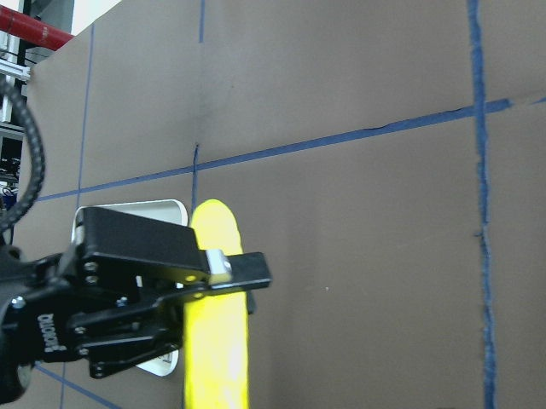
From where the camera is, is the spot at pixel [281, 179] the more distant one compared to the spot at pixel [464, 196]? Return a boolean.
True

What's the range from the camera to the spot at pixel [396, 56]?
The spot at pixel [396, 56] sits about 16.1 in away.

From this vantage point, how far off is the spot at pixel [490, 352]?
12.8 in from the camera.

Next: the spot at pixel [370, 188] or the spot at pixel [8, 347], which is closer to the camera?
It's the spot at pixel [8, 347].

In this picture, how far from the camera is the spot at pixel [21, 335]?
7.7 in.

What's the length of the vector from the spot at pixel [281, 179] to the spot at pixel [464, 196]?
Around 8.5 in.

